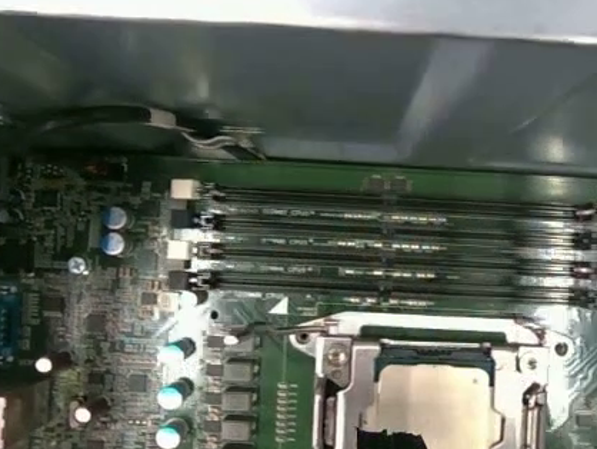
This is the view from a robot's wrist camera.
Q: The point at 354,342 from the metal-framed socket seen at 329,405, distance? Reply in plain English.
A: Somewhere around 2.5 cm.
Q: In this photo, does the metal-framed socket seen at 329,405 lie less than 30 cm from the point the shot was taken from?
A: yes
Q: Give me the range from the camera to the cpu seen at 450,413. Reply in plain English.
A: Around 19.5 cm.
Q: How far does the camera sit from the point at 354,342? Reply in plain English.
A: Approximately 20.1 cm.
Q: Does the point at 36,381 appear closer to the camera than the point at 164,73 in this picture?
A: no
Q: Checking: how far is the point at 249,422 from my camera right now? Reply in plain English.
A: 20.3 cm from the camera.
Q: Estimate the real-world distance between the cpu seen at 450,413 and the point at 182,433. Reply in plain English.
A: The distance is about 9.7 cm.
